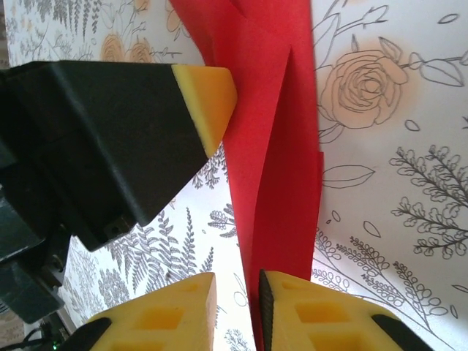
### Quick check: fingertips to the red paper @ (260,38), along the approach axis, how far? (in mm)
Approximately 61 mm.

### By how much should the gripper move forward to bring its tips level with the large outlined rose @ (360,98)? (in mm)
Approximately 29 mm.

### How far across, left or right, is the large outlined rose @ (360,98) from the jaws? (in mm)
Right: 41 mm.

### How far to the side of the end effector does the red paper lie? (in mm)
Right: 9 mm.

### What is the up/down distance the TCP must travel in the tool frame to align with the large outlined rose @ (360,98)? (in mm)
Up: 54 mm.

